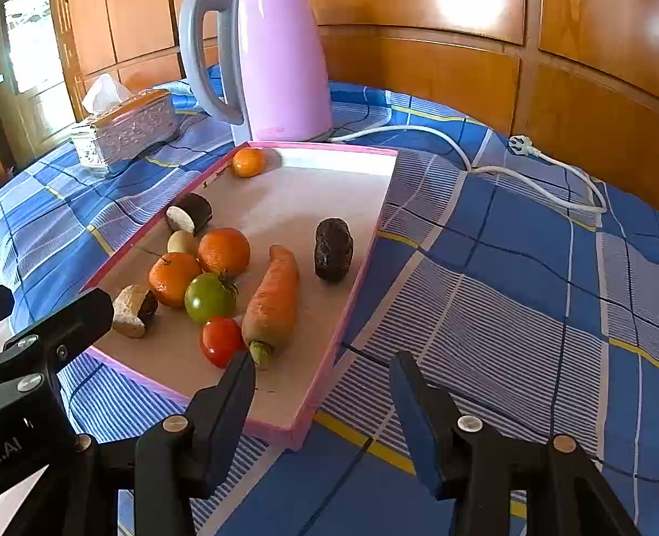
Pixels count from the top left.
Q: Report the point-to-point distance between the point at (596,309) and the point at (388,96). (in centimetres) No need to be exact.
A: My estimate is 42 centimeters.
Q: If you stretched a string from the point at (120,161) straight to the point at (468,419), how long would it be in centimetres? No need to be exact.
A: ~56 centimeters
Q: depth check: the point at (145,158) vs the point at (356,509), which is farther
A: The point at (145,158) is more distant.
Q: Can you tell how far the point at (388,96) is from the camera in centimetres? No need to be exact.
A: About 47 centimeters from the camera.
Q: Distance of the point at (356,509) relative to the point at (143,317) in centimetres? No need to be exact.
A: ~17 centimeters
